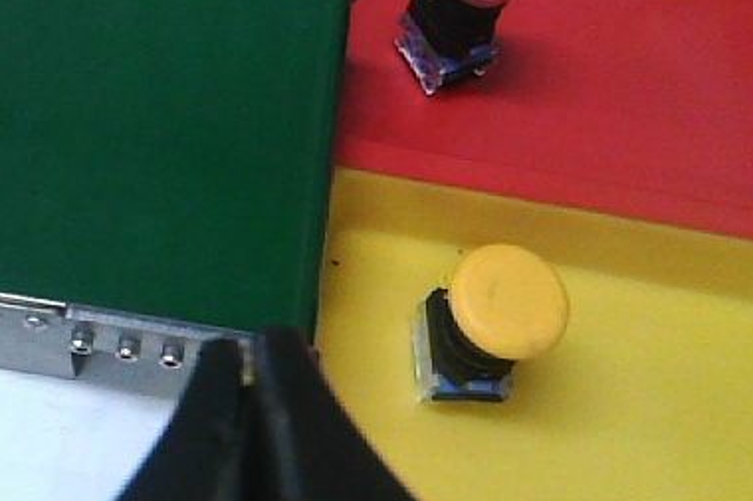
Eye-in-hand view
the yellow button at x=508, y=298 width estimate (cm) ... 3.6
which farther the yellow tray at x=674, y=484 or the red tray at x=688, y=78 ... red tray
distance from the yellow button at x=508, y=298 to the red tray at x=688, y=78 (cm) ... 19.6
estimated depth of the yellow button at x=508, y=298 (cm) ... 31.0
